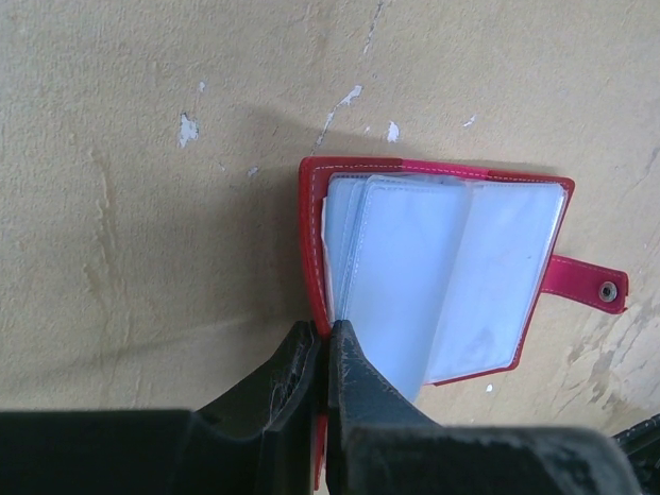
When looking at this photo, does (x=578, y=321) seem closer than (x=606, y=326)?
Yes

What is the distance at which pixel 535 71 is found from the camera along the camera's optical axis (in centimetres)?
18.6

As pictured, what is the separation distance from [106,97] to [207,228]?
45 millimetres

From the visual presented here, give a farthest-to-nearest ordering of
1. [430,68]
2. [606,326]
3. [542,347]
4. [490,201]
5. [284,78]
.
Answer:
[606,326], [542,347], [490,201], [430,68], [284,78]

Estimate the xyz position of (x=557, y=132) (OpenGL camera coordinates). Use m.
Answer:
(0.105, 0.053, -0.206)

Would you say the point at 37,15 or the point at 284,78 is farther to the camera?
the point at 284,78

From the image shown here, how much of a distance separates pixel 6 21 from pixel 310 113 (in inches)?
3.08

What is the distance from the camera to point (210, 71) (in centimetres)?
12.8

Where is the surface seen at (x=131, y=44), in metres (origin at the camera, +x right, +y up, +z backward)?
(-0.050, 0.051, -0.117)

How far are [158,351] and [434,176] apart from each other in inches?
4.48

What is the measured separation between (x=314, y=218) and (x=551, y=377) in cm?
22.5

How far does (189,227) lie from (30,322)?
0.162 feet

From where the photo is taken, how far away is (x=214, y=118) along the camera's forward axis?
0.435 ft

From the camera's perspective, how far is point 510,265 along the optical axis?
0.204m

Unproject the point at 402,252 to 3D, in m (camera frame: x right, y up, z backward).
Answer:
(0.027, -0.002, -0.167)

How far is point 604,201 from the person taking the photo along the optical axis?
0.802ft

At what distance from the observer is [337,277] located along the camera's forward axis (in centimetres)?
15.4

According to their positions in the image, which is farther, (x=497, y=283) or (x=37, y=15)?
(x=497, y=283)

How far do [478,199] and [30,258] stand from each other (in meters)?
0.152

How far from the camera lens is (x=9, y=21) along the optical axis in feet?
0.344

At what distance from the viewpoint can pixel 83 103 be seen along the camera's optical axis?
0.116 m

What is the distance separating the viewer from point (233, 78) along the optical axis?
13.1 cm

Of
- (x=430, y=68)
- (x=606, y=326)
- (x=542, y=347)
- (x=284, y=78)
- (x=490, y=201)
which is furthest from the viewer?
(x=606, y=326)
